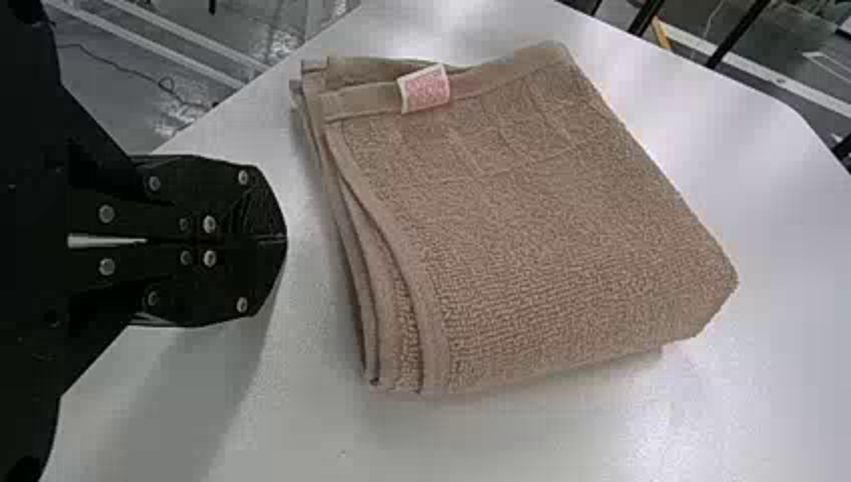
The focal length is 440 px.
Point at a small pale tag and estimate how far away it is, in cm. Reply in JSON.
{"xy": [424, 85], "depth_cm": 27.7}
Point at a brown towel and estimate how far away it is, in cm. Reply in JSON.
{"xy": [538, 264], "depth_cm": 19.7}
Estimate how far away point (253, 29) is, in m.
1.975
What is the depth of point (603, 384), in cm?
20.3
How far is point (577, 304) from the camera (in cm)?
19.0
